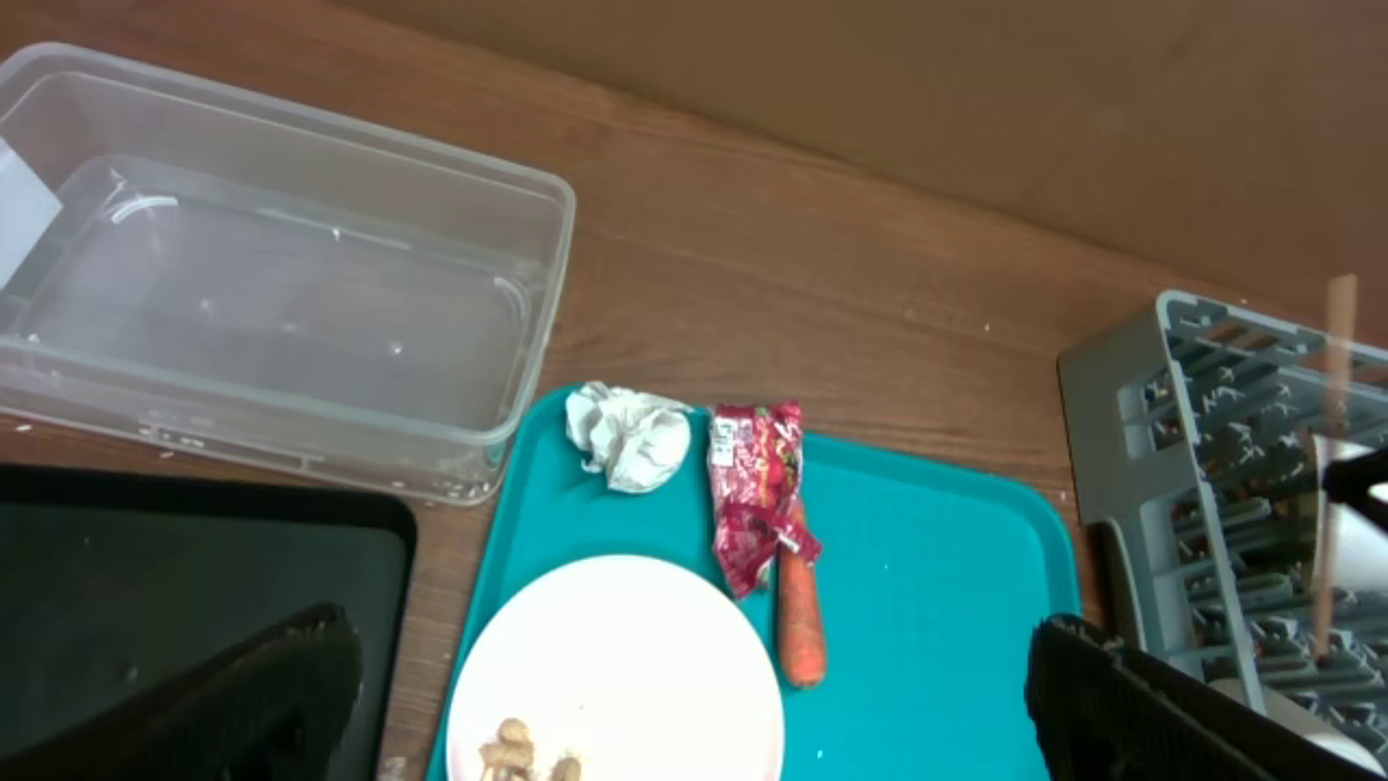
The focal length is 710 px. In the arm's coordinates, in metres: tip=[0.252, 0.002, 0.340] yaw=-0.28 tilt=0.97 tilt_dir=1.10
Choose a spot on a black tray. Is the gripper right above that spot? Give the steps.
Black tray: at (196, 586)
Going straight down, the gripper lands at: (525, 730)
Gap right in the image ~ -0.186 m
Gap up in the image ~ 0.067 m
Image right, in the arm's axes = (cos(yaw), sin(yaw)) = (cos(-0.28), sin(-0.28)) = (0.961, -0.276)
Image up, in the arm's axes = (-sin(yaw), cos(yaw)) = (0.276, 0.961)
Move = gap right * image right + gap up * image up = -0.186 * (0.961, -0.276) + 0.067 * (0.276, 0.961) = (-0.160, 0.116) m
Target = tip + move = (0.252, 0.002) + (-0.160, 0.116) = (0.092, 0.118) m
Length of the move = sqrt((-0.160)**2 + 0.116**2) = 0.198 m
Lined up (within 0.02 m)? 0.198 >= 0.02, so no
